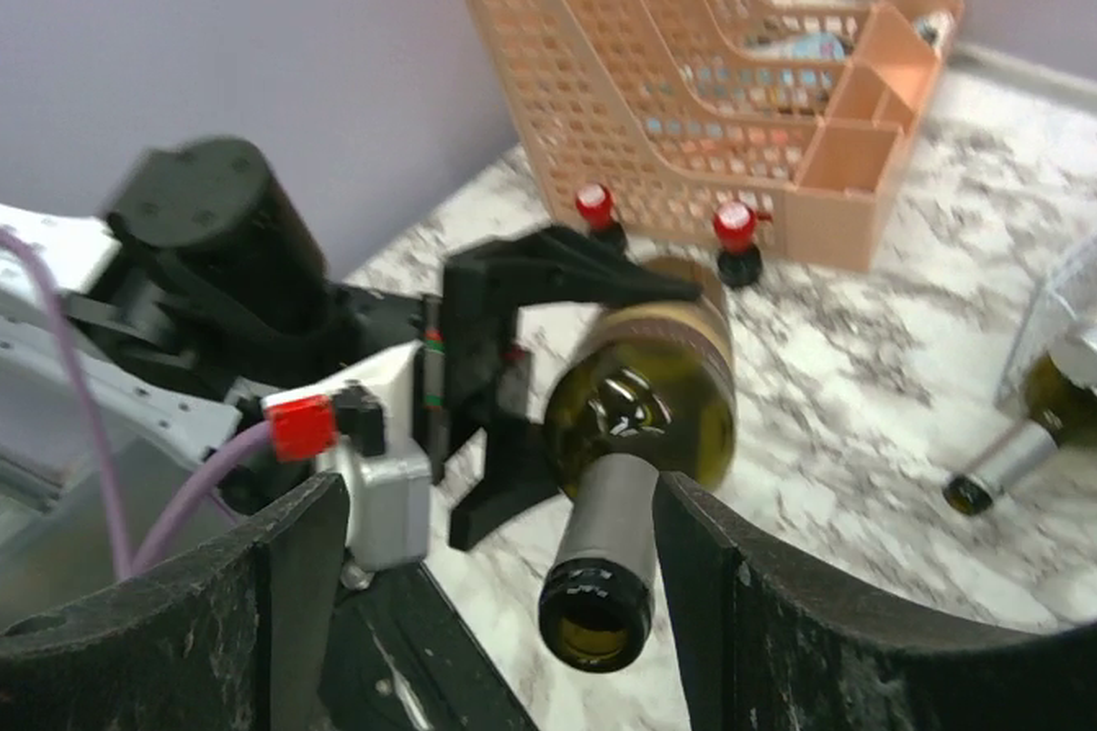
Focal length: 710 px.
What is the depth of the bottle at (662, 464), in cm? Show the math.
Real size ≈ 6.4 cm
Endpoints: (551, 463), (729, 465)
Size in pixels = √((729 - 551)² + (465 - 463)²) = 178 px
Depth = focal length × real size / size in pixels = 710 × 6.4 / 178 = 25.5 cm
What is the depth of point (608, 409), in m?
0.25
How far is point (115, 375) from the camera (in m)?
0.48
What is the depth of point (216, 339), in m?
0.33
